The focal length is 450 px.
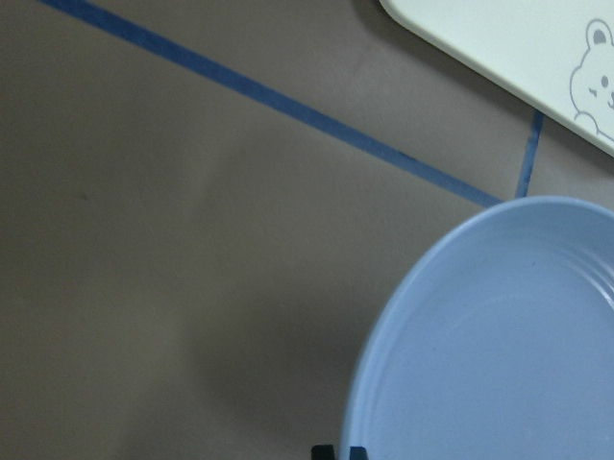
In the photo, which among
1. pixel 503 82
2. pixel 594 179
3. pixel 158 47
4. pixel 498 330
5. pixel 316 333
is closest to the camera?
pixel 498 330

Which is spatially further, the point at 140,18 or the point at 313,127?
the point at 313,127

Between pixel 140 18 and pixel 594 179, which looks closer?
pixel 140 18

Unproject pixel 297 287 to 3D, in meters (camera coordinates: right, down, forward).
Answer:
(-0.005, 0.031, 0.241)

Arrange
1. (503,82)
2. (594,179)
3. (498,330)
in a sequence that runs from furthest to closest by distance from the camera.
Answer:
(594,179) → (503,82) → (498,330)

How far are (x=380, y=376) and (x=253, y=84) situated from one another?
0.513 ft

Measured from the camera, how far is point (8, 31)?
0.19 meters

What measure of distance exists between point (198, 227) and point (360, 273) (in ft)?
0.31

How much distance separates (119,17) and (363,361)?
188 mm

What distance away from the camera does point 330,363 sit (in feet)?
0.81

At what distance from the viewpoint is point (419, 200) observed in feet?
0.90

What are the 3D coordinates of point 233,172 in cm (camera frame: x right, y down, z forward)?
(-3.7, -2.9, 22.8)

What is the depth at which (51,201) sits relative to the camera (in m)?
0.20

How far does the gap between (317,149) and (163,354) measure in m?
0.13

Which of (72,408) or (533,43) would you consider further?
(533,43)

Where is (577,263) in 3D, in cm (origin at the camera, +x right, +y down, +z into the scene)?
(12.7, 1.6, 20.8)

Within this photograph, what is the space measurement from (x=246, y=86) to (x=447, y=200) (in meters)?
0.14

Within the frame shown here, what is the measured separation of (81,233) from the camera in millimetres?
201

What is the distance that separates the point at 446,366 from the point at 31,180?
0.637 feet

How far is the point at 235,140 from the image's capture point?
22.9 cm

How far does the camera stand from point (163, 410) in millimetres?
213

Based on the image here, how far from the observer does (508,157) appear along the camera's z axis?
0.997ft

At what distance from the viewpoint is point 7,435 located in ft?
0.61
